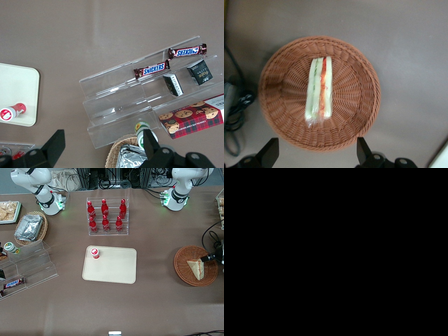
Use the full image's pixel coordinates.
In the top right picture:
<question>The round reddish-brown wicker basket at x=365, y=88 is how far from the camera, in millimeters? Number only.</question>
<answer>342</answer>
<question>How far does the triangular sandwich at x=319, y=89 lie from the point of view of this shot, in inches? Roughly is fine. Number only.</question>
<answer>11</answer>
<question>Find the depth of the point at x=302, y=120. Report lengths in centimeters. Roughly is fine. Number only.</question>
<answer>38</answer>
